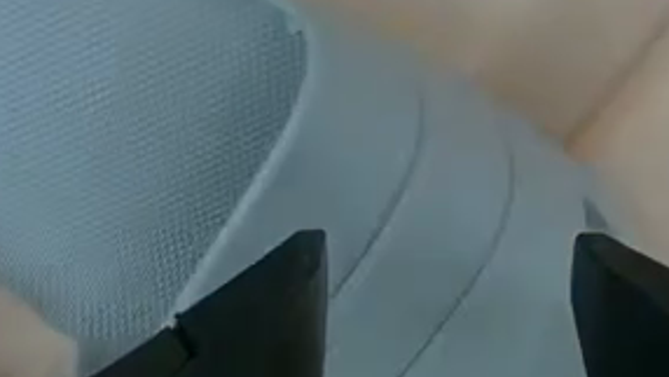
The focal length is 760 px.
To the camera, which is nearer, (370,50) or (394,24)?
(370,50)

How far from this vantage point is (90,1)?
154 mm

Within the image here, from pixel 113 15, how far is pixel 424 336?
3.53 inches

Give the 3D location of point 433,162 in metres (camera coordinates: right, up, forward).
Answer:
(0.019, 0.005, 0.140)

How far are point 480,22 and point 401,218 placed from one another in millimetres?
65

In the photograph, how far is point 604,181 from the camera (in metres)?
0.196

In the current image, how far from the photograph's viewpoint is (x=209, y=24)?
15.2 centimetres

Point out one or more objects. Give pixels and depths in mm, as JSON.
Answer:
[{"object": "grey slide", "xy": [76, 80], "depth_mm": 161}]

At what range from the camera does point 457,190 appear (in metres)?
0.143

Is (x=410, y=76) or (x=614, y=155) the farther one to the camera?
(x=614, y=155)

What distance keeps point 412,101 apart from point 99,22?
0.219ft

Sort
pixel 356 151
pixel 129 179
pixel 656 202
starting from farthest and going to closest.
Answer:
pixel 656 202, pixel 129 179, pixel 356 151

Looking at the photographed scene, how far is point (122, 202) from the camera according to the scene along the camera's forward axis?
0.170 meters

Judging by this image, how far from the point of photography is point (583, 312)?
10.1 centimetres

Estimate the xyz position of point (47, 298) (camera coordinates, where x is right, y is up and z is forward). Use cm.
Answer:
(-6.6, -2.5, 18.2)

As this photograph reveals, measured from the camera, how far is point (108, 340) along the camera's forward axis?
18.2 centimetres

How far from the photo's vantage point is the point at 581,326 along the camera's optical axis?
102 mm
